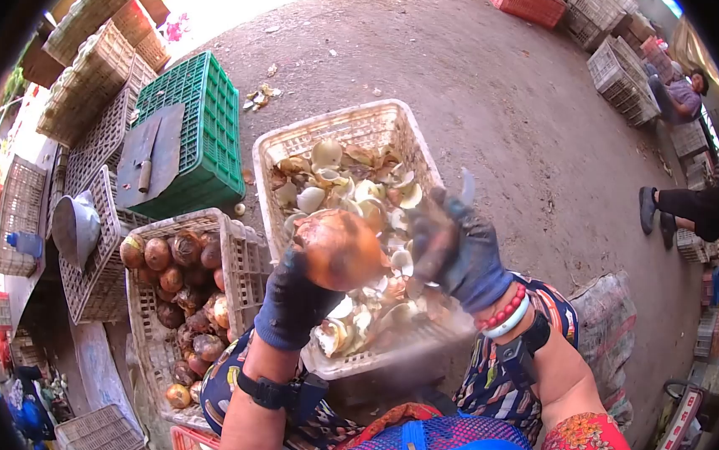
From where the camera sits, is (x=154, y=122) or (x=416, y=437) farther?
(x=154, y=122)

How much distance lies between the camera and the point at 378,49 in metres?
0.933

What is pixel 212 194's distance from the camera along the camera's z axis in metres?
0.728

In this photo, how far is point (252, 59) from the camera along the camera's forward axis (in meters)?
0.925

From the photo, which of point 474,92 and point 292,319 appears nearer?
point 292,319

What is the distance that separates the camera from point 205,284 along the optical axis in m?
0.571

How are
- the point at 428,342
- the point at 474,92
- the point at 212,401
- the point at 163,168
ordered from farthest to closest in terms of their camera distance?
the point at 474,92
the point at 163,168
the point at 428,342
the point at 212,401

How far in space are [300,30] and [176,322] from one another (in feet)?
4.240

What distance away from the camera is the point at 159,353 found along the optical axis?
0.507 meters

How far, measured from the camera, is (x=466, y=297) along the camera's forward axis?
0.265 m

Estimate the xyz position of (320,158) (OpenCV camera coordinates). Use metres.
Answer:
(-0.095, -0.164, 0.618)

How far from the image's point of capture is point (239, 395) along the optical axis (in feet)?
0.758

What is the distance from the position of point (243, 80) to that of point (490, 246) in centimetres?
110.9

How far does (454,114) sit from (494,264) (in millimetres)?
788

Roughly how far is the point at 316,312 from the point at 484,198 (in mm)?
704

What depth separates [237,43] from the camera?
96.5 centimetres

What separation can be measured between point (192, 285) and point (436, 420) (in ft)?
2.037

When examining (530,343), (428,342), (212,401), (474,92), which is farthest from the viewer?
(474,92)

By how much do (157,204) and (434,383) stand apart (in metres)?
0.991

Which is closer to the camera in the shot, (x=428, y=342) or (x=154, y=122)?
(x=428, y=342)

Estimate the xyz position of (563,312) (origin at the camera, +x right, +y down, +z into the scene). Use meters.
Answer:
(0.294, 0.119, 0.271)

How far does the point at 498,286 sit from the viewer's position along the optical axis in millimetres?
246

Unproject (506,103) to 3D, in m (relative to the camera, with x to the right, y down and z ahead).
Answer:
(0.619, -0.534, 0.890)
